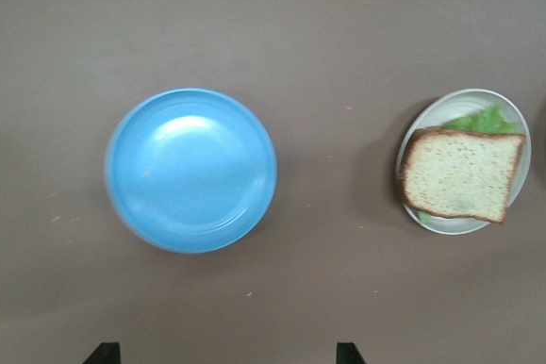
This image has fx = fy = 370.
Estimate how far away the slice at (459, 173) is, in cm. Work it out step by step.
Actual span ≈ 14.2 cm
Edges: (401, 167), (513, 179)
Apparent span = √((513 - 401)² + (179 - 167)²) = 113 px
Distance from the camera = focal length × actual span / apparent span = 370 × 14.2 / 113 = 46.5 cm
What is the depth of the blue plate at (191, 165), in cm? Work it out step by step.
Actual span ≈ 20.2 cm
Edges: (106, 170), (275, 170)
Apparent span = 275 - 106 = 169 px
Distance from the camera = focal length × actual span / apparent span = 370 × 20.2 / 169 = 44.2 cm
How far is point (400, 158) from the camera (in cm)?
49.0
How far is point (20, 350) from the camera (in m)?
0.486
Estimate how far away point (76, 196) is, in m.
0.449
